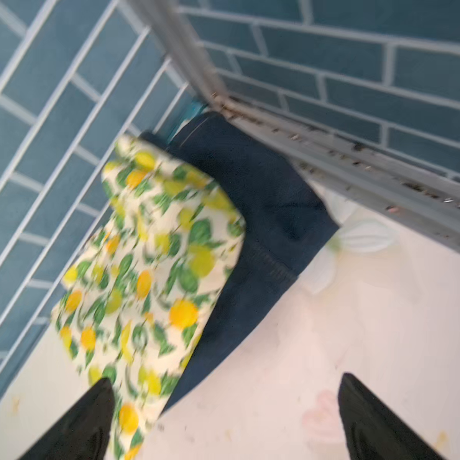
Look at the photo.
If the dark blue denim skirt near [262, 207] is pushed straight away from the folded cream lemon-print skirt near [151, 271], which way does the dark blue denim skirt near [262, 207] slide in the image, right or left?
Right
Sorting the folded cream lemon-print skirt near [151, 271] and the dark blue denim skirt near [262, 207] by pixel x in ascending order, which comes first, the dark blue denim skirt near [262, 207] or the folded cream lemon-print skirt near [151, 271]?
The folded cream lemon-print skirt
